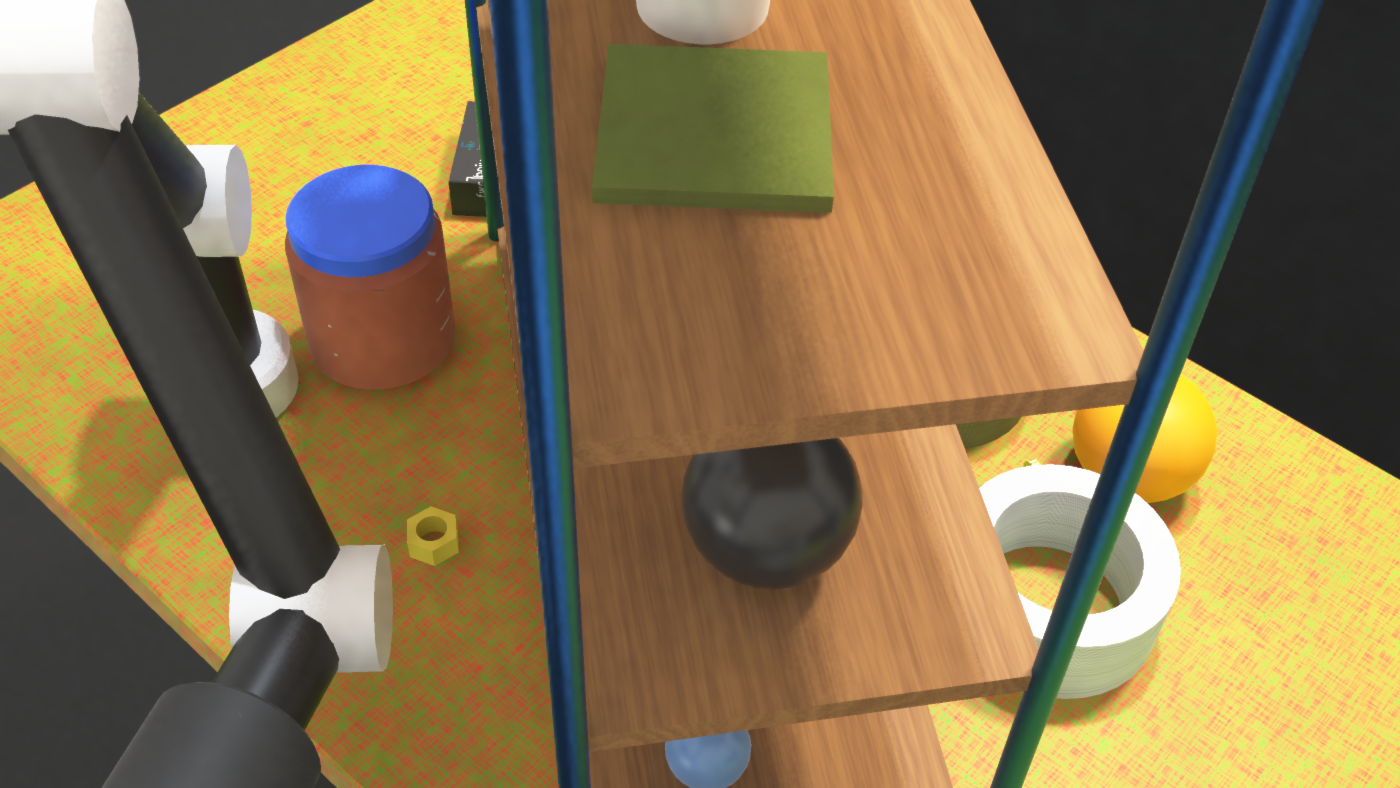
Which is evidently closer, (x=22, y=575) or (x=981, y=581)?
(x=981, y=581)

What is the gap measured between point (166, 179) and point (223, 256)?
8.8 cm

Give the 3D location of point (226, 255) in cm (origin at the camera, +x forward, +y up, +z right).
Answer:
(78.4, 7.0, -24.1)

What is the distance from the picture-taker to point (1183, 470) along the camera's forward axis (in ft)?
2.655

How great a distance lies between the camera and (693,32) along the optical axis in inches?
21.71

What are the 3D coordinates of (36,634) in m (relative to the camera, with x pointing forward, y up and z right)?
(1.735, -0.271, -0.747)

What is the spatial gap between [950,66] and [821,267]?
0.117m

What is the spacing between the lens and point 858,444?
646 millimetres

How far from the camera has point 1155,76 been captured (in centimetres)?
126.4

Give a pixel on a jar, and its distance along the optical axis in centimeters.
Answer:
(370, 276), 82.6 centimeters

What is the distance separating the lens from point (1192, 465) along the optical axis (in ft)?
2.659

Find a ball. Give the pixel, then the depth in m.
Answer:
[773,510], 0.548 m

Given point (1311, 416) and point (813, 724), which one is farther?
point (1311, 416)

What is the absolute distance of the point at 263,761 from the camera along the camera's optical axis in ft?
1.944

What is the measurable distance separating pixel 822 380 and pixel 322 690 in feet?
1.017

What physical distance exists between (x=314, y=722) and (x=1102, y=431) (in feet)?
1.409

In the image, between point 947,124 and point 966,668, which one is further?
point 966,668

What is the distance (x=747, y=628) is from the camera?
1.916 feet

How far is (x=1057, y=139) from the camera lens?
1.373m
